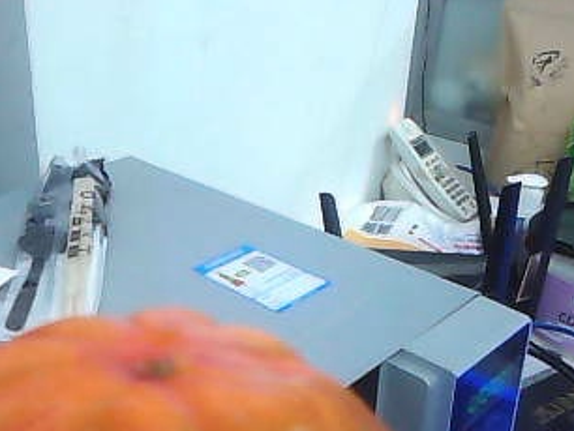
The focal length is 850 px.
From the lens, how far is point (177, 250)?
49.1 cm

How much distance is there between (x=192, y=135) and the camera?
0.841m

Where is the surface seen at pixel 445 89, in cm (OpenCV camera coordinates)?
(24.1, -19.4, 132.6)

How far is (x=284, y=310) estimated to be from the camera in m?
0.438

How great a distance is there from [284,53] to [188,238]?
46.1 cm

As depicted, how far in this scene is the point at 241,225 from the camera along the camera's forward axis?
0.526m

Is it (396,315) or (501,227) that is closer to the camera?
(396,315)

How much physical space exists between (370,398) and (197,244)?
145 mm

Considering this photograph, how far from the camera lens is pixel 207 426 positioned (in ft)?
0.258

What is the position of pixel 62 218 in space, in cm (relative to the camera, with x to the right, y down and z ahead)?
(-13.2, 0.2, 49.2)

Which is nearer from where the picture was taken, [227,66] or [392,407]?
[392,407]

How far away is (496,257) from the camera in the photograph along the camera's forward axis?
73.7cm

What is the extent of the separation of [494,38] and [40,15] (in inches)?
30.79

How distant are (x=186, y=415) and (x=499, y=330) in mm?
377

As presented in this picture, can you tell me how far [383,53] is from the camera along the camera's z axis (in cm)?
109.1

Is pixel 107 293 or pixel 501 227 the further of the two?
pixel 501 227

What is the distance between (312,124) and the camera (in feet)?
3.310

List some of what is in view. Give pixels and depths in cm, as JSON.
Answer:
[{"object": "microwave", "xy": [224, 240], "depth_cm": 50.5}]
